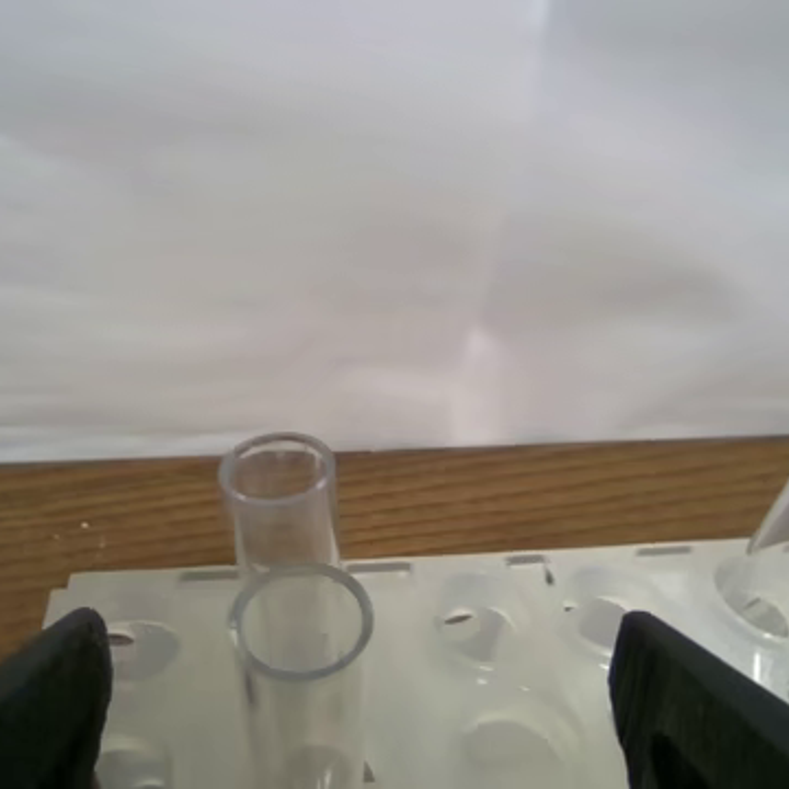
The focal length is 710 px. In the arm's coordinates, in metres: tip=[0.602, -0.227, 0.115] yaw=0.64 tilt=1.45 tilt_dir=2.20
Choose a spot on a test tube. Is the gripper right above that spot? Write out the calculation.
Test tube: at (310, 709)
Spot straight below the gripper: (343, 780)
Error right in the image ~ -0.006 m
Error up in the image ~ 0.010 m
Image right, in the arm's axes = (cos(yaw), sin(yaw)) = (cos(0.64), sin(0.64)) = (0.802, 0.597)
Image up, in the arm's axes = (-sin(yaw), cos(yaw)) = (-0.597, 0.802)
Move = error right * image right + error up * image up = -0.006 * (0.802, 0.597) + 0.010 * (-0.597, 0.802) = (-0.011, 0.004) m
Target = tip + move = (0.602, -0.227) + (-0.011, 0.004) = (0.591, -0.223) m
Distance to move = sqrt((-0.011)**2 + 0.004**2) = 0.012 m
Lined up (within 0.02 m)? 0.012 < 0.02, so yes
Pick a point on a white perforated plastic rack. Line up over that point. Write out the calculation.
White perforated plastic rack: at (494, 621)
Spot straight below the gripper: (343, 780)
Error right in the image ~ 0.026 m
Error up in the image ~ 0.028 m
Image right, in the arm's axes = (cos(yaw), sin(yaw)) = (cos(0.64), sin(0.64)) = (0.802, 0.597)
Image up, in the arm's axes = (-sin(yaw), cos(yaw)) = (-0.597, 0.802)
Move = error right * image right + error up * image up = 0.026 * (0.802, 0.597) + 0.028 * (-0.597, 0.802) = (0.004, 0.038) m
Target = tip + move = (0.602, -0.227) + (0.004, 0.038) = (0.606, -0.189) m
Distance to move = sqrt(0.004**2 + 0.038**2) = 0.038 m
Lined up already (within 0.02 m)? 0.038 >= 0.02, so no
